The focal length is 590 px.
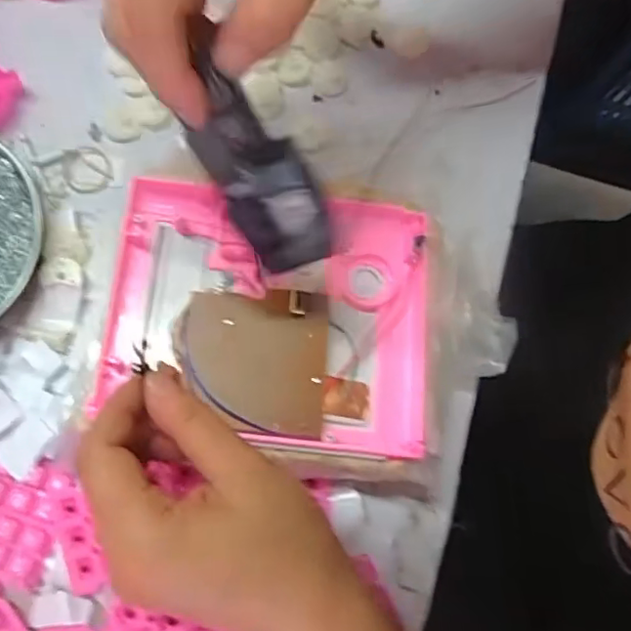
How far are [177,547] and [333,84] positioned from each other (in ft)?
0.992

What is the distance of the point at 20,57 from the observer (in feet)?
1.184

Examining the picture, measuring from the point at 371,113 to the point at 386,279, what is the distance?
0.127 meters

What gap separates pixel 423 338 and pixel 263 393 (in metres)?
0.091

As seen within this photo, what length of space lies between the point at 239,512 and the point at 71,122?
271mm

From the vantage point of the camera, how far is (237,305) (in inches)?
11.96

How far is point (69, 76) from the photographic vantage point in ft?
1.194

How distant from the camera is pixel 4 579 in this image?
10.94 inches

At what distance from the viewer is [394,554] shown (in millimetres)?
319

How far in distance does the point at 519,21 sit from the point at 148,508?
0.392 m

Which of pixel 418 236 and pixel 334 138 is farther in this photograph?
pixel 334 138

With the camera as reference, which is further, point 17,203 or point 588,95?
point 588,95

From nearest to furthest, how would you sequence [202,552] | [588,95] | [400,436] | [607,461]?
[202,552]
[607,461]
[400,436]
[588,95]

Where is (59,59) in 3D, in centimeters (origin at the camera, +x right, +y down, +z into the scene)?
(-16.9, -16.7, 36.6)

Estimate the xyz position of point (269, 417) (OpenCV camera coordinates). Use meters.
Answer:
(-0.025, 0.050, 0.290)

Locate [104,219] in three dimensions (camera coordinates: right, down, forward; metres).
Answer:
(-0.130, -0.058, 0.343)

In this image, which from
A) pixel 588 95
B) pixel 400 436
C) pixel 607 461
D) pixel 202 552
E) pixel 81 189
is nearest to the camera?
pixel 202 552

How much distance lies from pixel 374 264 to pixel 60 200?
0.627 ft

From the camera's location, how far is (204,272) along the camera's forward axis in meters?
0.315

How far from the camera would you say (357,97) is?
391mm

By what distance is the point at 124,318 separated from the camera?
0.298m

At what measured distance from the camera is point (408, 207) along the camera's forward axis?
0.332 metres

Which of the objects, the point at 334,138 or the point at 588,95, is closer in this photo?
the point at 334,138
